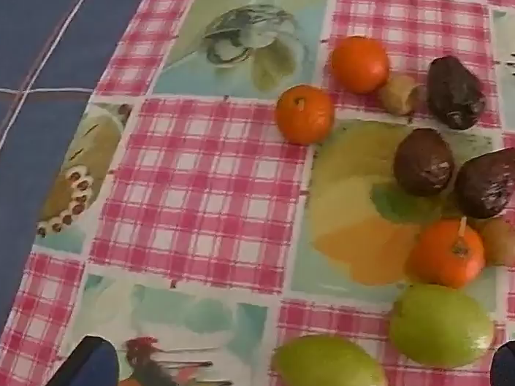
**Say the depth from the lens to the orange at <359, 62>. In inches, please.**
around 10.5 in

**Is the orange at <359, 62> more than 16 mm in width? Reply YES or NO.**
YES

